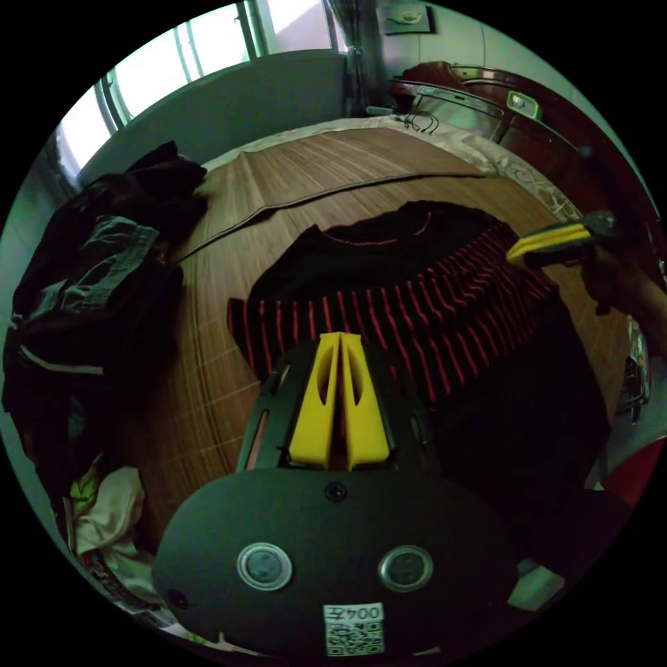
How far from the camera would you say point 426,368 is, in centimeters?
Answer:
21.2 centimetres
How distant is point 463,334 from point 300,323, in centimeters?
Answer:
21.1 centimetres
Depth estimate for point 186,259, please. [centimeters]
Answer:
33.6 centimetres
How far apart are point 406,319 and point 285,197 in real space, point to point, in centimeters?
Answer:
38.8 centimetres
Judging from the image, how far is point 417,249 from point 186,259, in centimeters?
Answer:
46.9 centimetres
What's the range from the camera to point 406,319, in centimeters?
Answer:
23.7 centimetres
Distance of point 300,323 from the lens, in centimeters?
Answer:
24.0 centimetres
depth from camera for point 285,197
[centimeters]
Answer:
37.1 centimetres
